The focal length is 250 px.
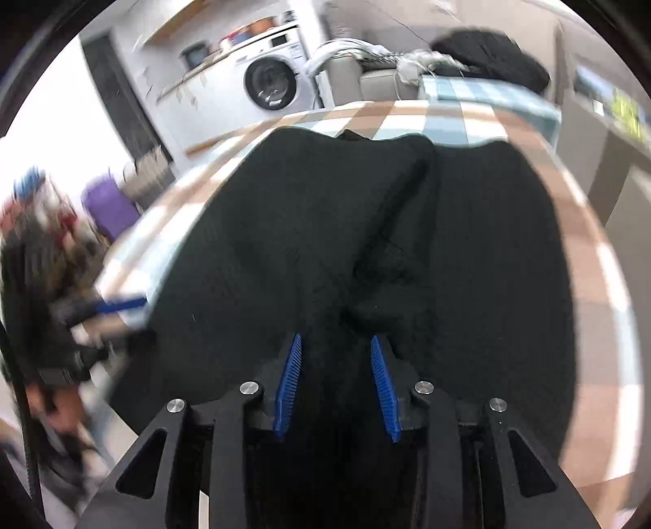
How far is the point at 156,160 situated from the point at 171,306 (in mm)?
1645

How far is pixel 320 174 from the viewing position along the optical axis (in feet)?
0.68

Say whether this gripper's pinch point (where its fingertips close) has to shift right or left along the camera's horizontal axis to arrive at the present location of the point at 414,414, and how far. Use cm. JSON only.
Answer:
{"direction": "right", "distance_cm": 2.3}

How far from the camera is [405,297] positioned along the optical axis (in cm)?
14.2

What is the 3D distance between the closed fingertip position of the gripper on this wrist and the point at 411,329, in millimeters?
41

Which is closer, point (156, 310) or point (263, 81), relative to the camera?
point (156, 310)

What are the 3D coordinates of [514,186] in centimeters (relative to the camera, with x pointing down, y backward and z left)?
(-8.1, -16.2, -15.3)

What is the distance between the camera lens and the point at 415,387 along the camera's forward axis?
2.86 inches

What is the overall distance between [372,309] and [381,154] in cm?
14.8

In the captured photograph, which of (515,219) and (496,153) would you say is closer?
(515,219)

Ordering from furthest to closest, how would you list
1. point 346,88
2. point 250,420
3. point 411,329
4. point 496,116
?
point 346,88, point 496,116, point 411,329, point 250,420

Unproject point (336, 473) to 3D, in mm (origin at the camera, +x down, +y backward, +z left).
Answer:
(94, -95, 0)

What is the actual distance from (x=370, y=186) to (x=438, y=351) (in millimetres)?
130

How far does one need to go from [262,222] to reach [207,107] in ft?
9.49

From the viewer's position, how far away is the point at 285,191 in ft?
0.68

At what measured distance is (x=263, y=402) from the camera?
0.229 feet

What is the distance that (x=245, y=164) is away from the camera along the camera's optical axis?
0.24 metres

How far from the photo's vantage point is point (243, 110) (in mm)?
1898

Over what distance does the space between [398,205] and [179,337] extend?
191 mm

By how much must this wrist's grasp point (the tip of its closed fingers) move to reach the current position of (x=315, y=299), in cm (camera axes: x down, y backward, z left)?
(-2.6, -1.7, 1.4)

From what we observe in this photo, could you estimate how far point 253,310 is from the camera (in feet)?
0.51

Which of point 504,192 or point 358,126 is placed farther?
point 358,126

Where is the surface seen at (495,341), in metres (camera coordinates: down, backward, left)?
(0.034, -0.116, -0.089)

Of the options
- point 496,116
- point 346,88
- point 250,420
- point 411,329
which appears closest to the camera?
point 250,420

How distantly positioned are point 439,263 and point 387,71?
180.9 cm

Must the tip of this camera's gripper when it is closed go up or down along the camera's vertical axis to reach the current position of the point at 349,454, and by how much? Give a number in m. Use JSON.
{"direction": "down", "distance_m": 0.048}

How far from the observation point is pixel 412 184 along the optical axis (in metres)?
0.18
